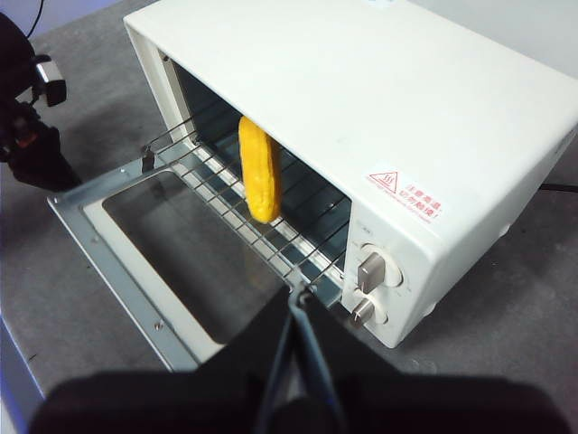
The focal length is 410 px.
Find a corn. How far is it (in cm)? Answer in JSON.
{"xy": [259, 149], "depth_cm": 35.6}
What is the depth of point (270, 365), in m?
0.081
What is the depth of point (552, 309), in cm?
42.2
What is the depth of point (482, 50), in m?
0.335
